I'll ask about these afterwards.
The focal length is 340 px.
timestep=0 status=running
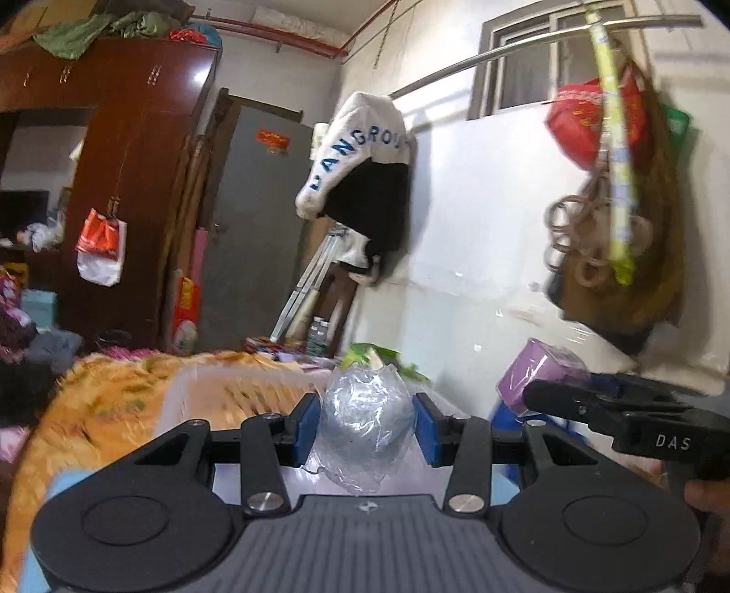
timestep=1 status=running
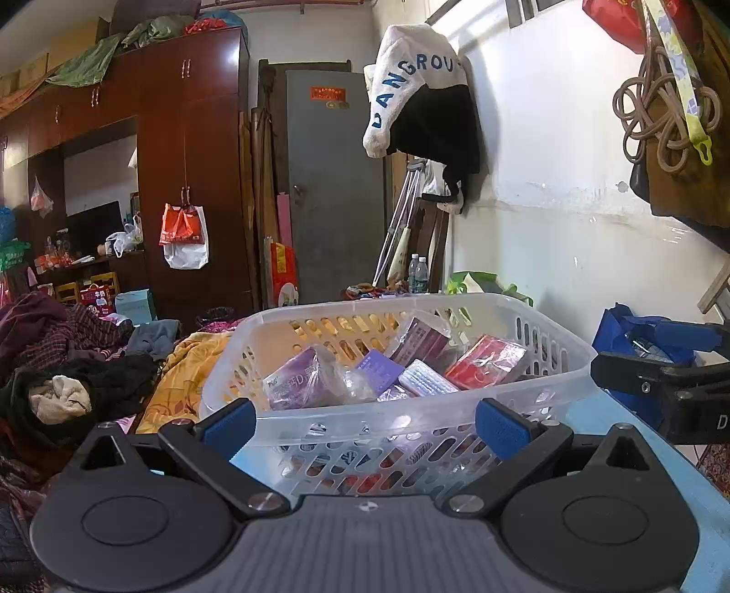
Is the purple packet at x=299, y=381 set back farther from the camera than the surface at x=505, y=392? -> Yep.
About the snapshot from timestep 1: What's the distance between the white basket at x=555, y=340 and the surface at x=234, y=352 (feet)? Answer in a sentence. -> The distance separating the white basket at x=555, y=340 and the surface at x=234, y=352 is roughly 0.9 ft.
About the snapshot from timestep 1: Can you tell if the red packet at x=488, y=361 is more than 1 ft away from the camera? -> Nope.
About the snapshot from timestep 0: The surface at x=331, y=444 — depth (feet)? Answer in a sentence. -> Relative to the camera, the surface at x=331, y=444 sits at a depth of 0.4 ft.
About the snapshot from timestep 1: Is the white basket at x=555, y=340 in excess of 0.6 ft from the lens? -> Yep.
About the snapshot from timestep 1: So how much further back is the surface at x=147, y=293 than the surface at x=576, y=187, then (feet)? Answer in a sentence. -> The surface at x=147, y=293 is more remote from the camera than the surface at x=576, y=187 by 4.2 ft.
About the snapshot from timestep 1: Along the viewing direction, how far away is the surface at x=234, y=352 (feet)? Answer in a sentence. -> The surface at x=234, y=352 appears at a camera distance of 0.9 ft.
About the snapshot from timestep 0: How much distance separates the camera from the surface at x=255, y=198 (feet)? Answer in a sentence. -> From where the picture was taken, the surface at x=255, y=198 is about 7.8 ft away.
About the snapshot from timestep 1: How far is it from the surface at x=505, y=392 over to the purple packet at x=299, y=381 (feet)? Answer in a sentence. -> The distance separating the surface at x=505, y=392 and the purple packet at x=299, y=381 is roughly 0.5 ft.
